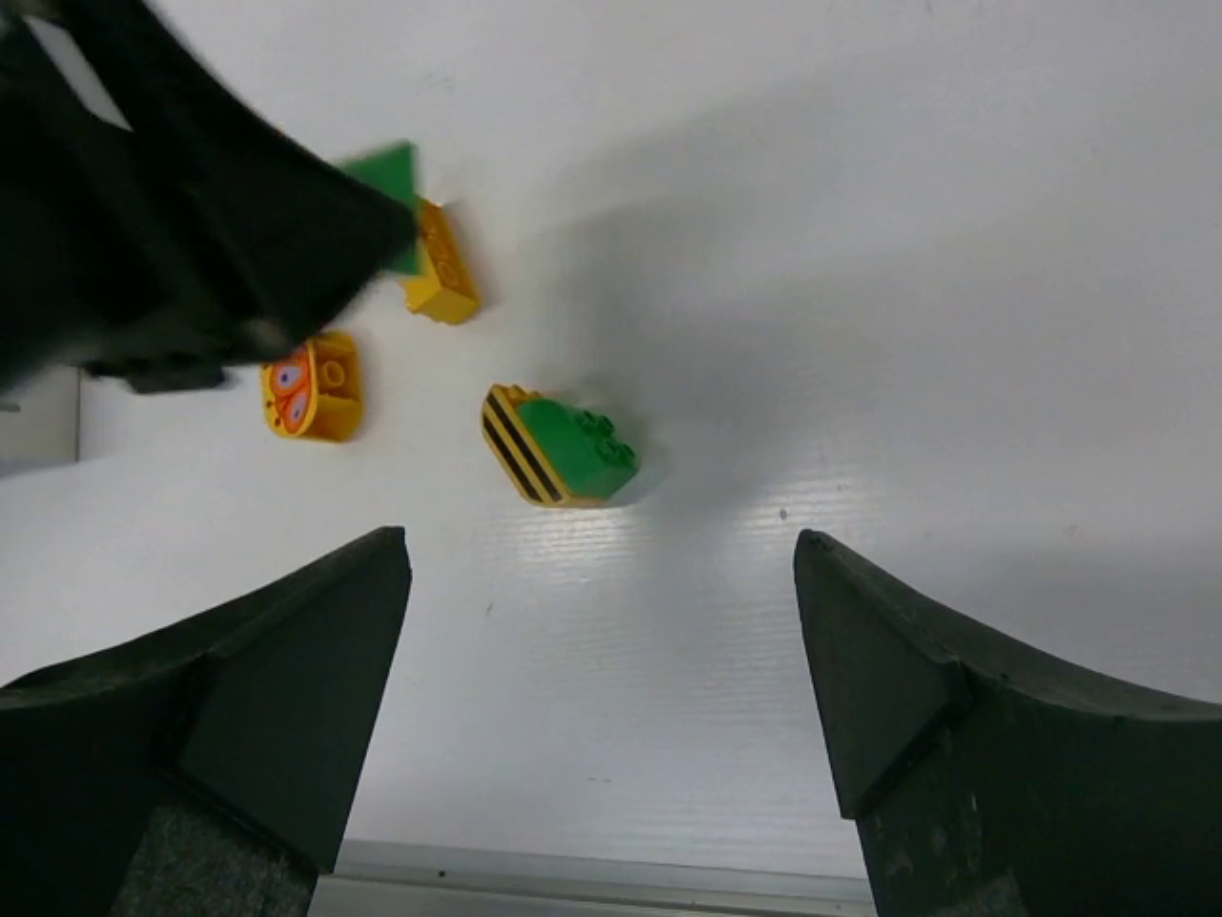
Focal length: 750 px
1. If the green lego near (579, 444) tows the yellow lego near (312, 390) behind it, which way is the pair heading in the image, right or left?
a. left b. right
b
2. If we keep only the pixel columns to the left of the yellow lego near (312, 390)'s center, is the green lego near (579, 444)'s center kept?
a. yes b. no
b
